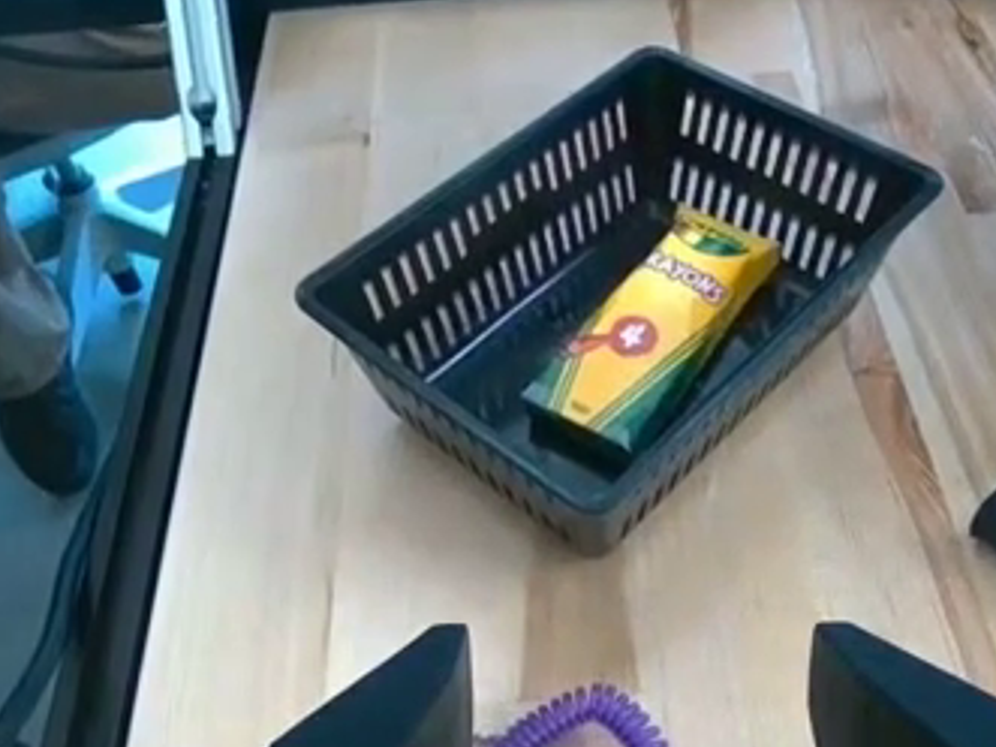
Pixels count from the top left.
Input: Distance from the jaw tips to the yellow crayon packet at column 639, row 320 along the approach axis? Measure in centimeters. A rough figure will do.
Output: Roughly 21 cm.
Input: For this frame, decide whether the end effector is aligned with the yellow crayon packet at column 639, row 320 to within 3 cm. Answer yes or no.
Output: Yes
